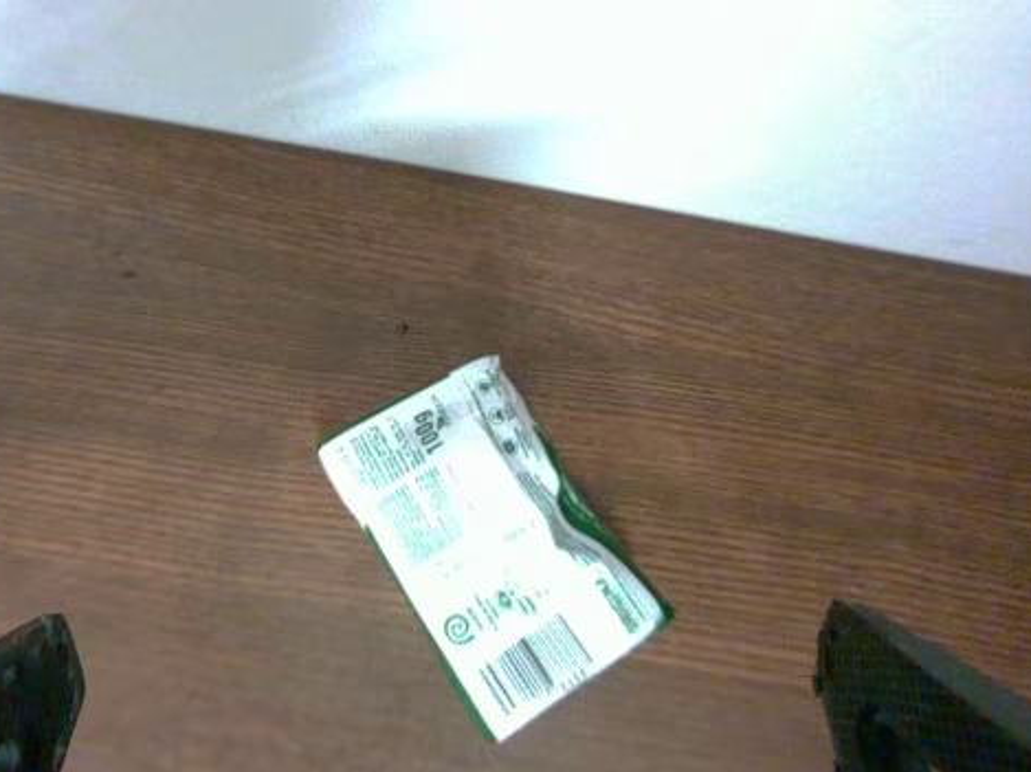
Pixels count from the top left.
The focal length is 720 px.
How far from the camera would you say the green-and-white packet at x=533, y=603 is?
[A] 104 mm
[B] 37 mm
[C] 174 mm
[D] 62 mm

[C]

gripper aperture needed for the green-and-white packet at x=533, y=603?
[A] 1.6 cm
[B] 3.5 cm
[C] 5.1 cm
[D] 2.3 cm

[C]

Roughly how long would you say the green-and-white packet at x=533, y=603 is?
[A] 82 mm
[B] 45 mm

[A]

